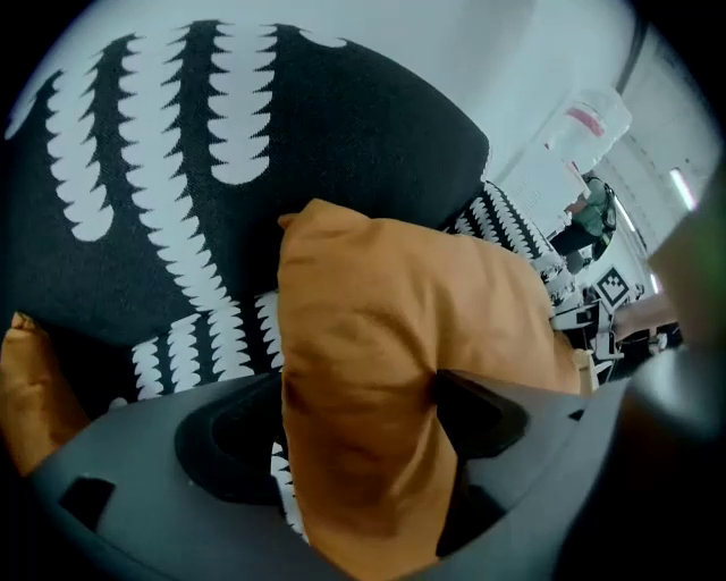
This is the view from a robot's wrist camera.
Question: What's the depth of pixel <226, 193> in this frame?
[A] 48.4 cm
[B] 17.6 cm
[C] 29.2 cm
[D] 10.6 cm
Answer: [D] 10.6 cm

Question: What's the depth of pixel <369, 190> in this frame?
[A] 32.8 cm
[B] 7.0 cm
[C] 19.6 cm
[D] 11.7 cm
Answer: [C] 19.6 cm

Question: What's the depth of pixel <508, 230> in this frame?
[A] 61.4 cm
[B] 104.0 cm
[C] 36.3 cm
[D] 176.0 cm
Answer: [C] 36.3 cm

Question: What's the depth of pixel <399, 188> in this frame?
[A] 22.4 cm
[B] 2.6 cm
[C] 5.3 cm
[D] 10.9 cm
Answer: [A] 22.4 cm

Question: What's the depth of pixel <436, 135> in this frame?
[A] 19.7 cm
[B] 13.0 cm
Answer: [A] 19.7 cm

